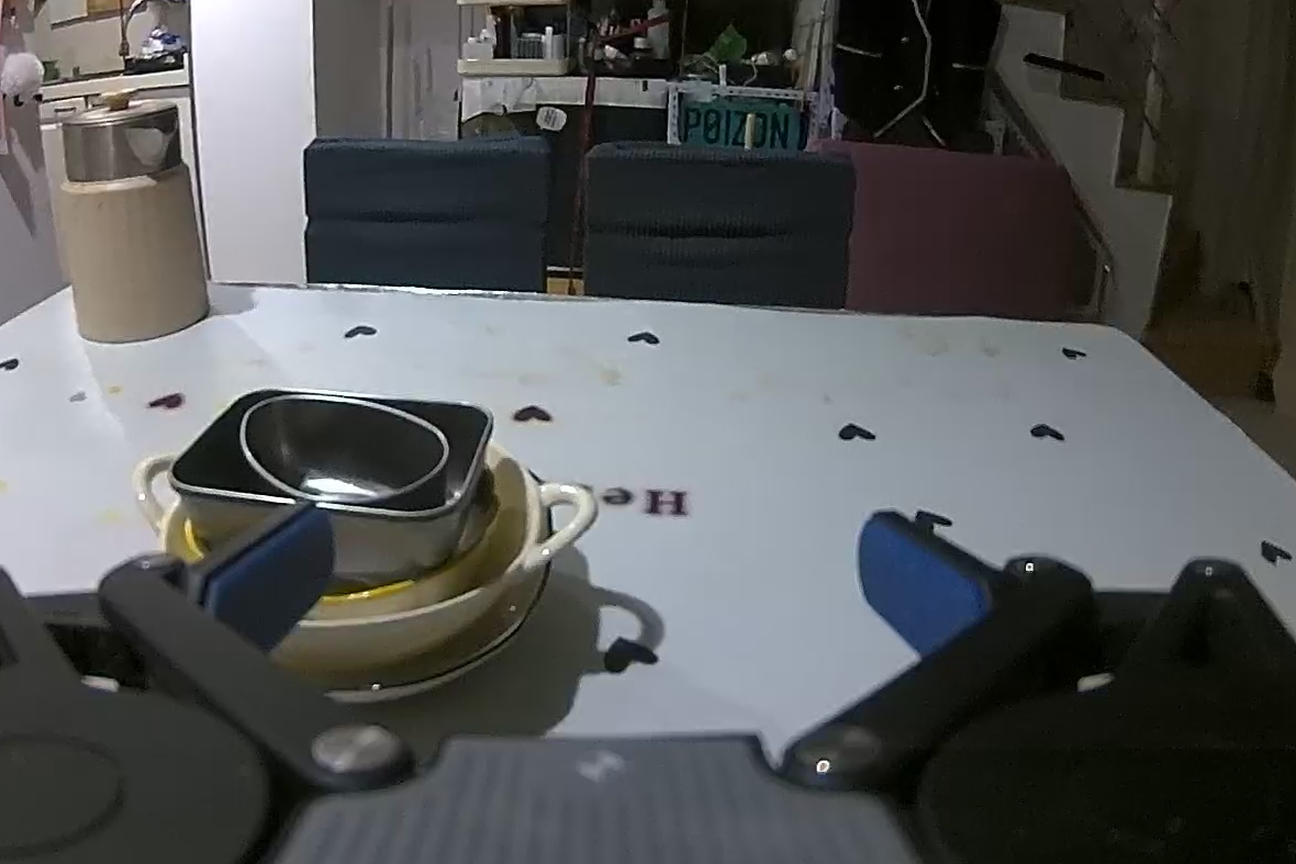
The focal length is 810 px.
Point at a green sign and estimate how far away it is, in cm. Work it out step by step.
Pixel: (735, 125)
Endpoints: (669, 113), (806, 120)
Span in pixels = sqrt((806 - 669)^2 + (120 - 113)^2) = 137 px
Physical span ≈ 36.9 cm
Depth = focal length * physical span / span in pixels = 810 * 36.9 / 137 = 218.2 cm
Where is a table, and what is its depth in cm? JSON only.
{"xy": [818, 372], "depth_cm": 63.9}
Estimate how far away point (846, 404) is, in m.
0.590
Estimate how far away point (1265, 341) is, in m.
2.175
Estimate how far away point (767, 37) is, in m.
2.328
